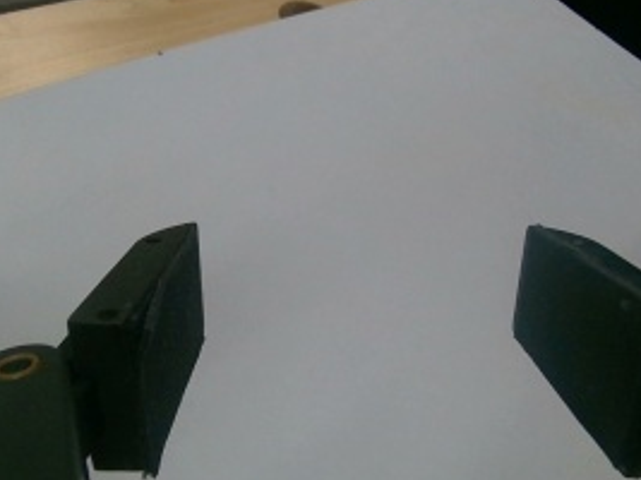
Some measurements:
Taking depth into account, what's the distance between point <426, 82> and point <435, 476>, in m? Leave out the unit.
0.280
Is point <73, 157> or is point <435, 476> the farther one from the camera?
point <73, 157>
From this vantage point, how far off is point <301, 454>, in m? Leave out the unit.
0.220
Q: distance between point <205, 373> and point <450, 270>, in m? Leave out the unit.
0.148
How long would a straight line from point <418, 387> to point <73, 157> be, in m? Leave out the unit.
0.220
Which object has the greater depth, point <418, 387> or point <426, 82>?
point <426, 82>
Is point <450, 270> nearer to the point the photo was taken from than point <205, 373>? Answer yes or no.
no
